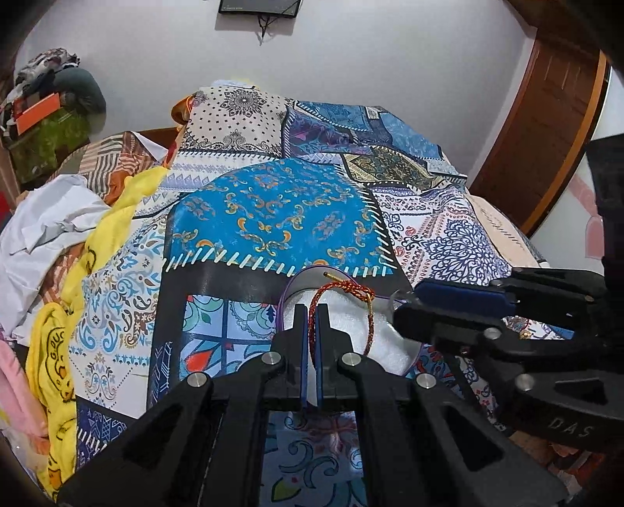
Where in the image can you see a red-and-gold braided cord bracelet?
[343,312]

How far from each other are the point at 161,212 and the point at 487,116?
7.650 ft

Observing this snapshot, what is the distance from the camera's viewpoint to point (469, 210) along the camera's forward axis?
26.6 centimetres

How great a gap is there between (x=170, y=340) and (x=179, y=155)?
408 millimetres

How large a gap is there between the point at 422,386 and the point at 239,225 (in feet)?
0.61

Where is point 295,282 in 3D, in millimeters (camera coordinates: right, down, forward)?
(-12, 21, 158)

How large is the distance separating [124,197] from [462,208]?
0.52 metres

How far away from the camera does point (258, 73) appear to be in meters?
1.03

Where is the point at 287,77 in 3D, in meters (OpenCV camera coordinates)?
(-0.144, -0.976, 1.084)

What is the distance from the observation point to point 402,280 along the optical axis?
0.22 meters

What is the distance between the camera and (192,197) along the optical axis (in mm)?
208

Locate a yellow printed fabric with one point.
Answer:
(59, 351)

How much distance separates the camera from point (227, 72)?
97.7 centimetres

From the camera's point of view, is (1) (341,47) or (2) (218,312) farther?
(1) (341,47)

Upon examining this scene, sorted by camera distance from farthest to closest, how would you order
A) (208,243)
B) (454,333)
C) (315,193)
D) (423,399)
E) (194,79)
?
(194,79)
(315,193)
(208,243)
(454,333)
(423,399)

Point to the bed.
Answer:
[273,211]

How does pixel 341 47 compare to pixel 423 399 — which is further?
pixel 341 47

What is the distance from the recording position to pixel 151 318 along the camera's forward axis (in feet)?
0.50

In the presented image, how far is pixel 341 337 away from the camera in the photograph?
96 millimetres

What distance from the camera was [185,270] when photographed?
0.552 feet
